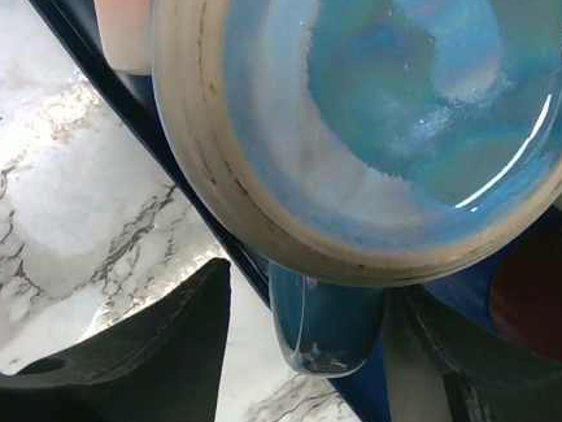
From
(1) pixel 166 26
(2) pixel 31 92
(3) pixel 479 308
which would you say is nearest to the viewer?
(1) pixel 166 26

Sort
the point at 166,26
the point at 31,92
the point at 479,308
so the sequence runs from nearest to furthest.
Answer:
the point at 166,26, the point at 31,92, the point at 479,308

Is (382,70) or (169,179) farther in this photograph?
(169,179)

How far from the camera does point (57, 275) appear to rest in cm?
20.6

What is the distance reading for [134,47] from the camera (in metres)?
0.138

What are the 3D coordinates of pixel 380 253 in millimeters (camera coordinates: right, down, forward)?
(18, 8, 89)

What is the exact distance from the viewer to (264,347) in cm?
22.9

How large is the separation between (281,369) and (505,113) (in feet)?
0.585

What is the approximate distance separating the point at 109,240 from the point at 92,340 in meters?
0.117

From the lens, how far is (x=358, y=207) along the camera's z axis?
87 mm

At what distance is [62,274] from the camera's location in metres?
0.206

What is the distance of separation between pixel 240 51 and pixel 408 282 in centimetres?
5.2

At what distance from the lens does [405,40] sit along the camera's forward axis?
7.8cm

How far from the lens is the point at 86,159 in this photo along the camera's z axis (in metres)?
0.192

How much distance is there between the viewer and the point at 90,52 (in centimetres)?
17.8

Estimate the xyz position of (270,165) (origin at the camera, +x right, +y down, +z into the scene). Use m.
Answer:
(-0.002, -0.007, 0.082)

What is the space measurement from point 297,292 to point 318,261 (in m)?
0.032

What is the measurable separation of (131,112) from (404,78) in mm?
129

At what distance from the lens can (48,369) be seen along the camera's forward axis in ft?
0.251

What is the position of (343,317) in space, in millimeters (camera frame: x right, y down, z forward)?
(15, 25, 121)

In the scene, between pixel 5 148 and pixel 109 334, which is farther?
pixel 5 148

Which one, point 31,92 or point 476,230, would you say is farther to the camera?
point 31,92
